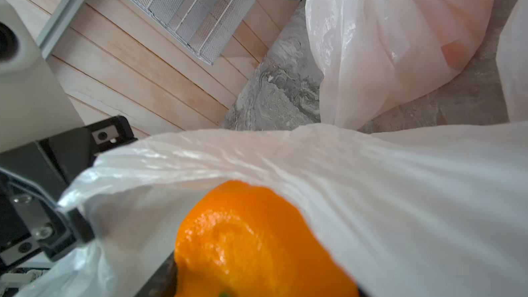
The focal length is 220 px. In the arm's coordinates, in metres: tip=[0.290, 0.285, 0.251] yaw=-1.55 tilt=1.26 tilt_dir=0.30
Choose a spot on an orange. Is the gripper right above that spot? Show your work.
Orange: pixel (261, 280)
Spot straight below the gripper: (266, 258)
Offset right in the image ≈ 0.015 m (as if seen from straight overhead; perspective puts the point's pixel left of the landing spot)
Offset up in the image ≈ -0.010 m
Image right, in the arm's axes = (cos(yaw), sin(yaw)) = (cos(-1.55), sin(-1.55)) = (0.021, -1.000)
Image up, in the arm's axes = (-sin(yaw), cos(yaw)) = (1.000, 0.021)
Move = offset right × image right + offset up × image up = 0.015 × (0.021, -1.000) + (-0.010) × (1.000, 0.021) = (-0.010, -0.015) m
Goal = tip + move = (0.290, 0.285) + (-0.010, -0.015) = (0.280, 0.270) m
Distance to move = √((-0.010)² + (-0.015)²) = 0.018 m
Lined up (within 0.02 m)? 0.018 < 0.02, so yes
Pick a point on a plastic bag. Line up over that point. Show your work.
Plastic bag: pixel (398, 15)
Spot straight below the gripper: (266, 258)
Offset right in the image ≈ 0.101 m
Offset up in the image ≈ 0.211 m
Image right, in the arm's axes = (cos(yaw), sin(yaw)) = (cos(-1.55), sin(-1.55)) = (0.021, -1.000)
Image up, in the arm's axes = (-sin(yaw), cos(yaw)) = (1.000, 0.021)
Move = offset right × image right + offset up × image up = 0.101 × (0.021, -1.000) + 0.211 × (1.000, 0.021) = (0.213, -0.097) m
Goal = tip + move = (0.290, 0.285) + (0.213, -0.097) = (0.503, 0.188) m
Distance to move = √(0.213² + (-0.097)²) = 0.234 m
Already lined up (within 0.02 m)? 0.234 ≥ 0.02, so no
